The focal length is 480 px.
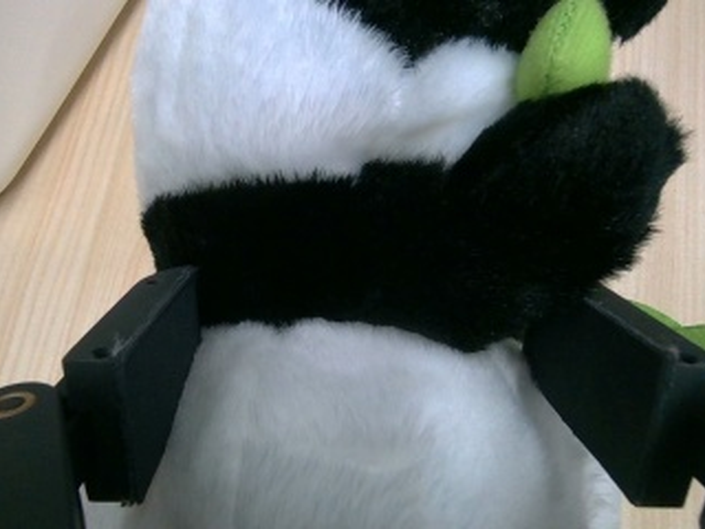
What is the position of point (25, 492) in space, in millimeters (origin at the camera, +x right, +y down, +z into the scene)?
(-33, 23, 46)

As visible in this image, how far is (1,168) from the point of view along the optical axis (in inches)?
8.16

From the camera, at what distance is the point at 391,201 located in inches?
3.30

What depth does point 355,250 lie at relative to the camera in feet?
0.288

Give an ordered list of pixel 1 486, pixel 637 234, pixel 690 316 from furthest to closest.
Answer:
1. pixel 690 316
2. pixel 637 234
3. pixel 1 486

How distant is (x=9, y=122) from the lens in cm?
20.1

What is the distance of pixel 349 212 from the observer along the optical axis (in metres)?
0.086

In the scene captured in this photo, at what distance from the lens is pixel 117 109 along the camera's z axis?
232 millimetres

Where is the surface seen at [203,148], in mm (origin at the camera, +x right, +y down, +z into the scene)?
(-29, -22, 90)

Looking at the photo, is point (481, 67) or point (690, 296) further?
point (690, 296)

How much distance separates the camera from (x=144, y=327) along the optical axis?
0.070 m

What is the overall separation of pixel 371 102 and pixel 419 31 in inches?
0.56

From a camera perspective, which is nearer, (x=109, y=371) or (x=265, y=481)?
(x=109, y=371)

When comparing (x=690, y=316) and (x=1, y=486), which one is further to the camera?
(x=690, y=316)

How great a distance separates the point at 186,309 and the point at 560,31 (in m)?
0.077

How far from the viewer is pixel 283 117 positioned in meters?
0.085

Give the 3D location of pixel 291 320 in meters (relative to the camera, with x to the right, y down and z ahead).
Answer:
(-0.012, 0.011, 0.093)

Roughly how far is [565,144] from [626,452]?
4.6cm

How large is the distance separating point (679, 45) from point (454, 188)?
220 mm

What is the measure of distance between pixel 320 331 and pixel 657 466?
0.183ft

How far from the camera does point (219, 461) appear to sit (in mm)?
84

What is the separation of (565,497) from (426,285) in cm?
4.6

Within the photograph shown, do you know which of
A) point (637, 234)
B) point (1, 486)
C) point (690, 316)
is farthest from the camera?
point (690, 316)
